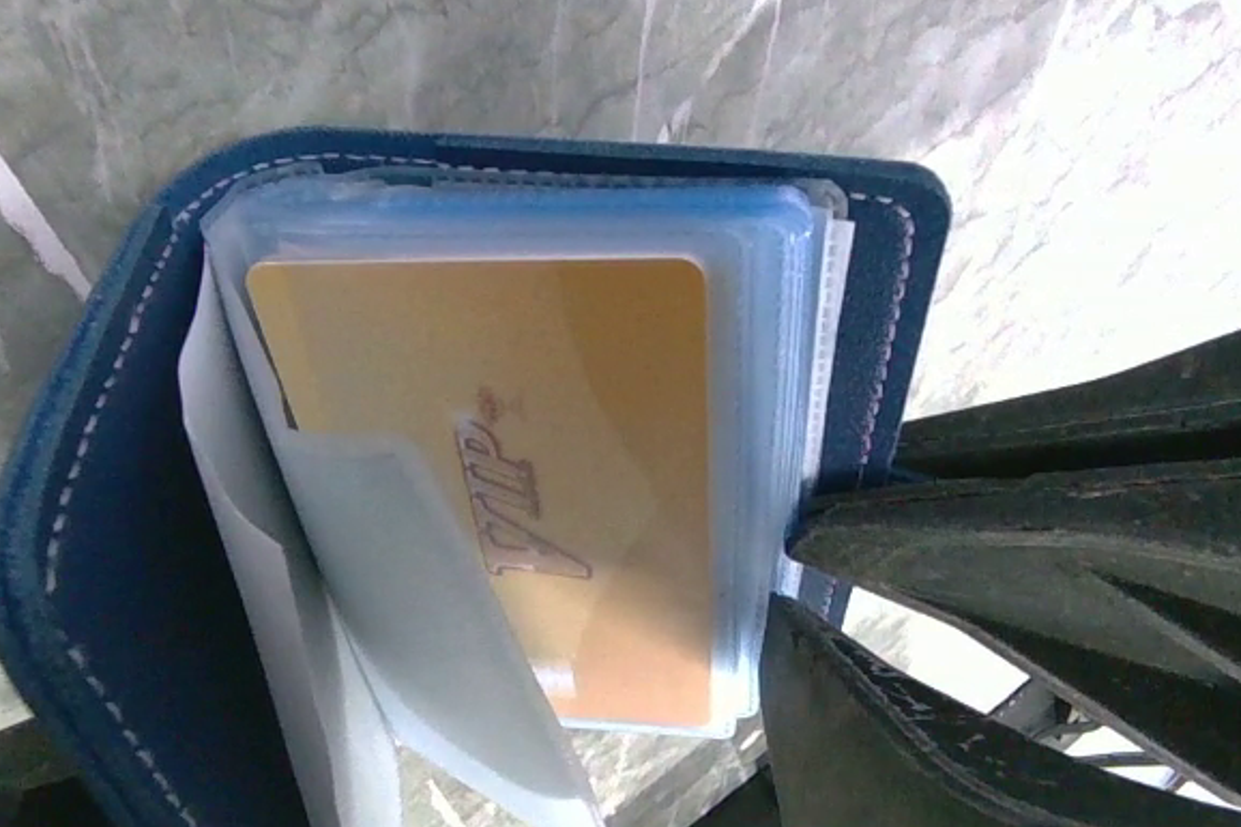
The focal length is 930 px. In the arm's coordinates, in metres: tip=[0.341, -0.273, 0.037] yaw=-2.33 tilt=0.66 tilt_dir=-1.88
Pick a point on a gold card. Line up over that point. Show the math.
Gold card: at (529, 364)
Where the gripper would land: (543, 608)
Error right in the picture ≈ -0.011 m
Error up in the picture ≈ 0.052 m
Picture right, in the arm's axes = (cos(yaw), sin(yaw)) = (cos(-2.33), sin(-2.33)) = (-0.688, -0.725)
Picture up, in the arm's axes = (-sin(yaw), cos(yaw)) = (0.725, -0.688)
Move = error right * picture right + error up * picture up = -0.011 * (-0.688, -0.725) + 0.052 * (0.725, -0.688) = (0.045, -0.028) m
Target = tip + move = (0.341, -0.273) + (0.045, -0.028) = (0.386, -0.301) m
Length of the move = sqrt(0.045^2 + (-0.028)^2) = 0.053 m
Lined up to begin with (within 0.02 m)? 0.053 >= 0.02, so no
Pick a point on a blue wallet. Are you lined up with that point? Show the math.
Blue wallet: at (106, 589)
Where the gripper would land: (543, 608)
Error right in the picture ≈ -0.058 m
Error up in the picture ≈ 0.050 m
Picture right, in the arm's axes = (cos(yaw), sin(yaw)) = (cos(-2.33), sin(-2.33)) = (-0.688, -0.725)
Picture up, in the arm's axes = (-sin(yaw), cos(yaw)) = (0.725, -0.688)
Move = error right * picture right + error up * picture up = -0.058 * (-0.688, -0.725) + 0.050 * (0.725, -0.688) = (0.076, 0.008) m
Target = tip + move = (0.341, -0.273) + (0.076, 0.008) = (0.417, -0.265) m
Length of the move = sqrt(0.076^2 + 0.008^2) = 0.076 m
Lined up (within 0.02 m)? 0.076 >= 0.02, so no
